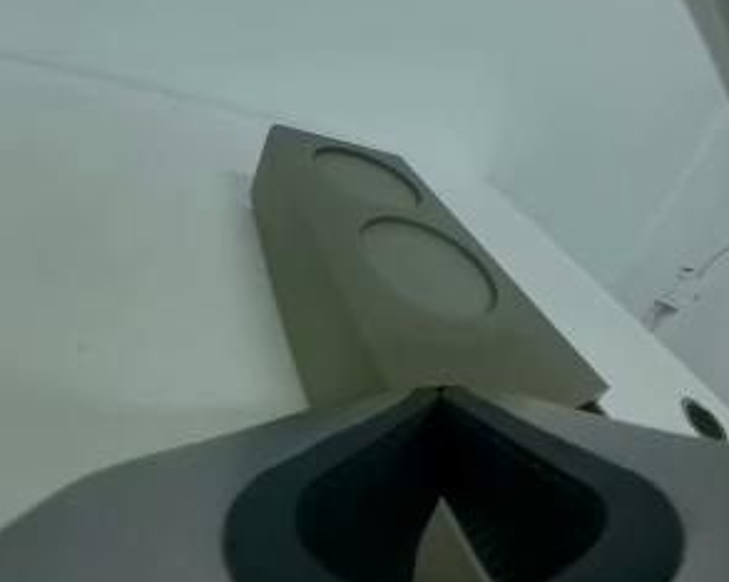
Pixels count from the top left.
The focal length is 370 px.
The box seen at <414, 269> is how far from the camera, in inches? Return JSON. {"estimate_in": 7.5}
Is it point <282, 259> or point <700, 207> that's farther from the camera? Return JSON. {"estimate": "point <700, 207>"}
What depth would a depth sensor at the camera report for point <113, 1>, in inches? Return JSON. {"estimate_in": 11.6}
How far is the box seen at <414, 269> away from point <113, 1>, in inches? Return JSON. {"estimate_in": 16.7}
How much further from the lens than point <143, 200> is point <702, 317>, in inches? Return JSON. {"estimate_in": 46.9}
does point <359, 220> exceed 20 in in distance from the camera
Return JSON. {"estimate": false}
